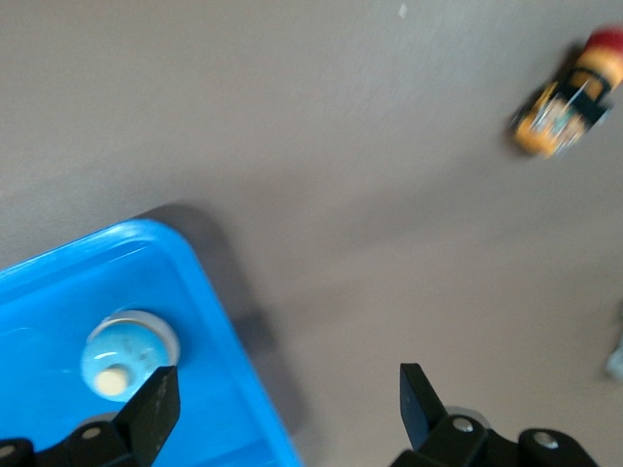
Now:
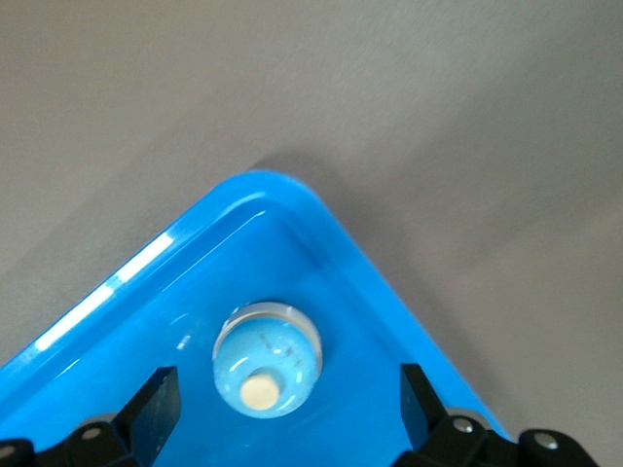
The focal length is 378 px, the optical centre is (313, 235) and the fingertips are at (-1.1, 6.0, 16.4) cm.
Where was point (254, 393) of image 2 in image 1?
[107, 382]
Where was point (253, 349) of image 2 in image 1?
[115, 348]
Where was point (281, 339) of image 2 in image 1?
[141, 345]
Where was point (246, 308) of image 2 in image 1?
[123, 313]
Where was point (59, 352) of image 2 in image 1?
out of view
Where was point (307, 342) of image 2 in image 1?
[162, 352]
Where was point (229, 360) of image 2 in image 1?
[96, 350]
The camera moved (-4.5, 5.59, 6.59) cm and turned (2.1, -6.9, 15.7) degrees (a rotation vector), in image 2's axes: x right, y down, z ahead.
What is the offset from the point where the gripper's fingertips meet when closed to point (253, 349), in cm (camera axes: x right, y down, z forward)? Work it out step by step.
In image 1: (115, 348)
Lens distortion: small
Without the rotation = (115, 348) rotated by (-2.1, 6.9, -15.7) degrees = (205, 399)
Shift in y = 399 - 349 = 50 px
Pixels from centre = 399 - 235 = 164 px
Depth = (focal length * move down - pixels from centre * move ahead) / shift = (378 * 5.59 - 164 * 6.59) / 50 = (2113.02 - 1080.76) / 50 = 1032.26 / 50 = 20.6 cm
Right of the camera = (x - centre x) * depth / focal length = (253 - 313) * 20.6 / 378 = -3.3 cm
Down from the camera = (y - centre y) * depth / focal length = (349 - 235) * 20.6 / 378 = 6.2 cm
Offset = (right, down, depth) - fingertips = (-3.3, 6.2, 20.6) - (-1.1, 6.0, 16.4) = (-2.2, 0.2, 4.2) cm
Between the fingers? no
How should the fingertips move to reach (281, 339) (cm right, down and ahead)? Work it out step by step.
In image 1: (141, 345)
Lens distortion: small
Without the rotation = (141, 345) rotated by (-2.1, 6.9, -15.7) degrees = (227, 391)
Shift in x = 227 - 281 = -54 px
Pixels from centre = 227 - 313 = -86 px
Depth = (focal length * move right - pixels from centre * move ahead) / shift = (378 * (-4.5) - (-86) * 6.59) / (-54) = (-1701 - (-566.74)) / (-54) = -1134.26 / (-54) = 21.0 cm
Right of the camera = (x - centre x) * depth / focal length = (281 - 313) * 21.0 / 378 = -1.8 cm
Down from the camera = (y - centre y) * depth / focal length = (339 - 235) * 21.0 / 378 = 5.8 cm
Offset = (right, down, depth) - fingertips = (-1.8, 5.8, 21.0) - (-1.1, 6.0, 16.4) = (-0.7, -0.2, 4.6) cm
Between the fingers? no
